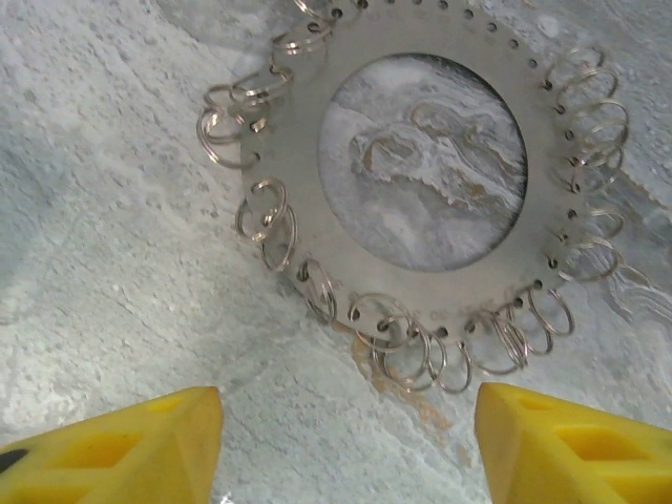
Give the depth of the surface at (96,234) relative to the camera.
=> 5.3 in
Give the depth of the surface at (25,169) relative to the camera.
=> 5.2 in
Give the depth of the surface at (286,164) relative to the camera.
=> 5.9 in
Give the depth of the surface at (381,20) relative to the camera.
=> 6.4 in
Give the depth of the surface at (58,106) relative to the camera.
=> 5.4 in
Give the depth of the surface at (206,158) relative to the camera.
=> 5.7 in
